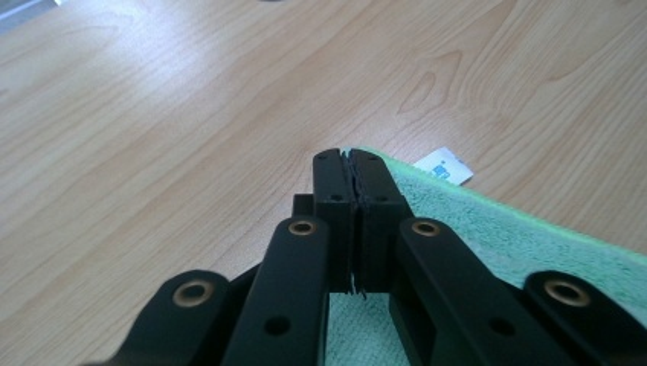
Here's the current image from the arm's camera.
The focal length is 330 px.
**Question:** how long the small white label is (inches)?
**Answer:** Approximately 0.9 inches.

